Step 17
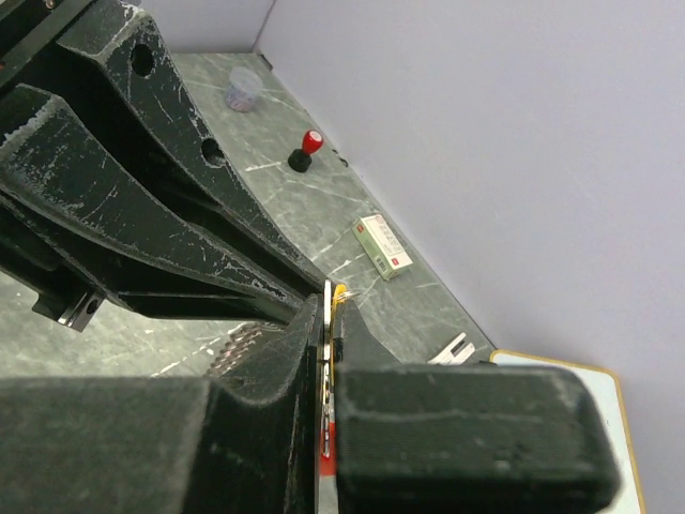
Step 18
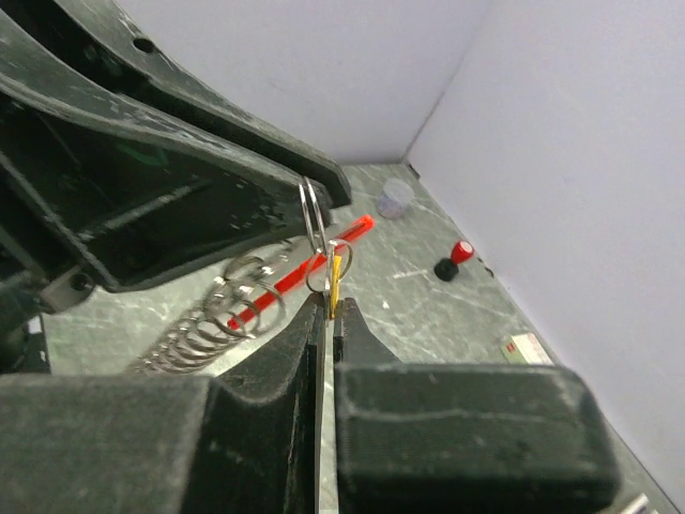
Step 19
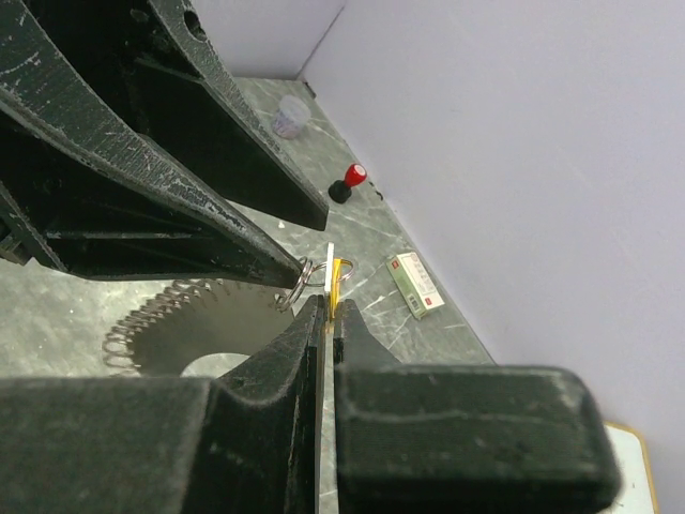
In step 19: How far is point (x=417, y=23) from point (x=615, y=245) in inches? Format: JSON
{"result_in": 19.8}
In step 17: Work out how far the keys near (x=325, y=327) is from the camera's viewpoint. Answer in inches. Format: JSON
{"result_in": 4.4}
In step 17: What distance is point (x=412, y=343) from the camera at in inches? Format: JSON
{"result_in": 27.3}
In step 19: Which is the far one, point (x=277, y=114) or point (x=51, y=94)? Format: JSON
{"result": "point (x=277, y=114)"}
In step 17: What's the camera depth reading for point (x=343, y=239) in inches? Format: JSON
{"result_in": 29.1}
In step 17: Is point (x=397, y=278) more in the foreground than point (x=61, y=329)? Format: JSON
{"result": false}
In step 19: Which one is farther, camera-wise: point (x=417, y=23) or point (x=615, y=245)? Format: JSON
{"result": "point (x=417, y=23)"}
